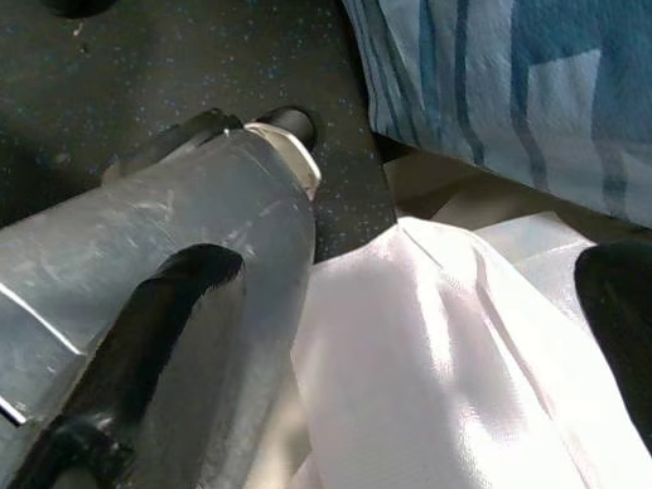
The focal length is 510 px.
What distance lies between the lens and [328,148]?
62.3 centimetres

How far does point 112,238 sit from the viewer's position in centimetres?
11.1

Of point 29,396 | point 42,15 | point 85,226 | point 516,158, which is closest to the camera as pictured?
point 29,396

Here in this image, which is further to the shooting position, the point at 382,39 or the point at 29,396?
the point at 382,39

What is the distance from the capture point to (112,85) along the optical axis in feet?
1.923

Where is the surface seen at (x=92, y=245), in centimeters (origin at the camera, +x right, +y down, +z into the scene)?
(-4.9, 0.0, 10.8)

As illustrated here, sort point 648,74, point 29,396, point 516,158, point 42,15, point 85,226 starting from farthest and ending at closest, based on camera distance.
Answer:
point 42,15 → point 516,158 → point 648,74 → point 85,226 → point 29,396

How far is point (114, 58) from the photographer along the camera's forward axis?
1.892 feet

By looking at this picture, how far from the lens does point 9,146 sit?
1.978 ft

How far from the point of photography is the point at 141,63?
58.0 cm

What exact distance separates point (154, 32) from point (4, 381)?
57.2 centimetres

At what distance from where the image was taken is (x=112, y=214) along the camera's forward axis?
4.59 inches

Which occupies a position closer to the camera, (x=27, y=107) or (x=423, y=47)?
(x=423, y=47)

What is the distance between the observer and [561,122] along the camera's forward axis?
0.220 m

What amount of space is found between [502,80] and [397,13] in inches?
4.14

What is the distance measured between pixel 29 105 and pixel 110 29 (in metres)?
0.130

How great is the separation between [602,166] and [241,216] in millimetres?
173

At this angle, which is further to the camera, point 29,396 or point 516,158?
point 516,158

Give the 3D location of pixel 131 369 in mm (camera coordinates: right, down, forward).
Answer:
(-23, 15, 62)

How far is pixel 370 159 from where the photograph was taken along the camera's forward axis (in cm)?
62.9

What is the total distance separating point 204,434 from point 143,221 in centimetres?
5.8

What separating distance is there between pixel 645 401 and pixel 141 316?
7.9cm

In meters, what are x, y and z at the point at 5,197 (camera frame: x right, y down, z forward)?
(-0.389, -0.058, 0.623)
